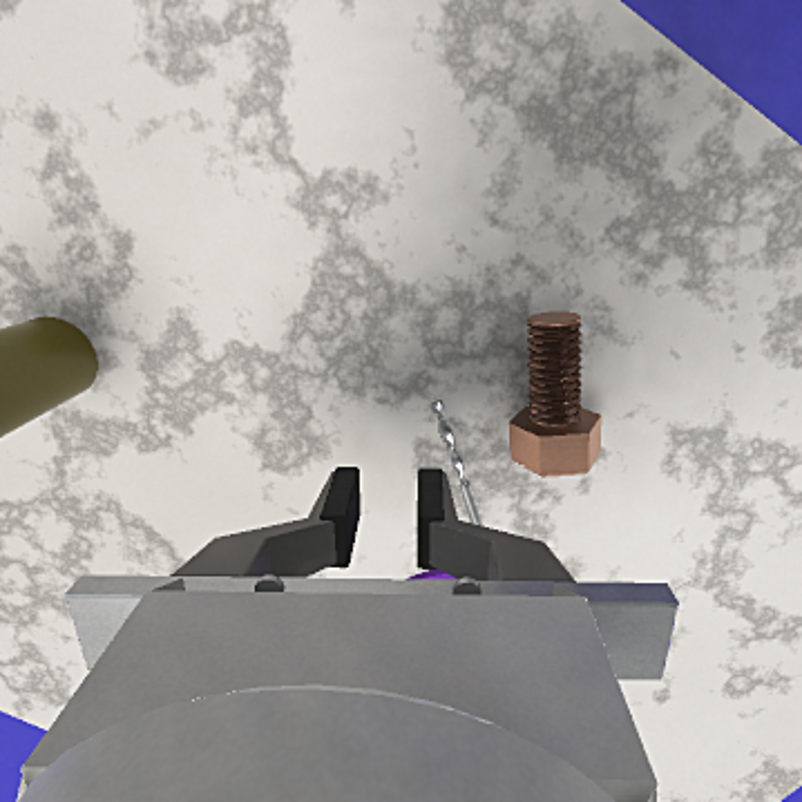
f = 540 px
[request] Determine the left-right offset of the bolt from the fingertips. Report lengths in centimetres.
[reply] right by 5 centimeters
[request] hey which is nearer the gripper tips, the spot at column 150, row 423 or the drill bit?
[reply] the drill bit
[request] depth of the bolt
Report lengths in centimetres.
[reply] 16 centimeters
